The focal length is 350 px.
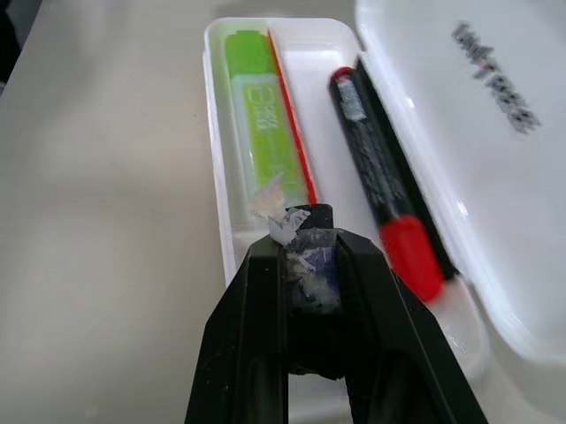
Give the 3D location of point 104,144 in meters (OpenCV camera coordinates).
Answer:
(-0.081, -0.031, 0.163)

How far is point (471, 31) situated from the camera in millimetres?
117

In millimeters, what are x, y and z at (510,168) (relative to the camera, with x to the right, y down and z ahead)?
(72, -13, 107)

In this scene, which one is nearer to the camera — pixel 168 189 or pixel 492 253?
pixel 492 253

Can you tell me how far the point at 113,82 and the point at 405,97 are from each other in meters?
0.148

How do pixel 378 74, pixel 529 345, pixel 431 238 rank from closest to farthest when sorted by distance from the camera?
pixel 529 345 → pixel 431 238 → pixel 378 74

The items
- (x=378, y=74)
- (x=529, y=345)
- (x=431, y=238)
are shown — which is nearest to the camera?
(x=529, y=345)

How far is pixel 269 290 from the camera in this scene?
0.065 meters

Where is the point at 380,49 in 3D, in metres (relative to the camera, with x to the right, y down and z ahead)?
(0.051, -0.080, 0.171)

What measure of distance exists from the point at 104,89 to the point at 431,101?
0.158 metres

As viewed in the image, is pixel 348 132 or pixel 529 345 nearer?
pixel 529 345

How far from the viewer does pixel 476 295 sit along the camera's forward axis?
0.124 meters

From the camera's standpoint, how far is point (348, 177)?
0.159 m

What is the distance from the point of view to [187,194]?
153 millimetres

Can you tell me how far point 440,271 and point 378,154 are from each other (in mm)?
53

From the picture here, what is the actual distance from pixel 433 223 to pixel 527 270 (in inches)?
1.37

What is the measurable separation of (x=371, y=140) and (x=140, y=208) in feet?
0.335

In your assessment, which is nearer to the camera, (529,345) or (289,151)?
(529,345)

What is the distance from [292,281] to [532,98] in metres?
0.087

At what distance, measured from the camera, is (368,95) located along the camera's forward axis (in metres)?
0.160

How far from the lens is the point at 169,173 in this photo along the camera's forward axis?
0.157 meters

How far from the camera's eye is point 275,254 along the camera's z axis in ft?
0.249

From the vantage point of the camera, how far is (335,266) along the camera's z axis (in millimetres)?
78
